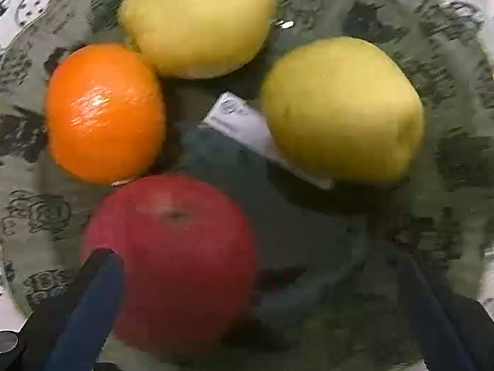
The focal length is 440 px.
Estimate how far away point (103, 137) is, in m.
0.173
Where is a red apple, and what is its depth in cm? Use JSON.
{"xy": [184, 243], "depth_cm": 14.4}
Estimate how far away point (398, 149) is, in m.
0.178
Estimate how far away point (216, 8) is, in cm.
19.1
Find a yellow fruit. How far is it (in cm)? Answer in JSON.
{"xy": [196, 12], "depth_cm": 19.0}
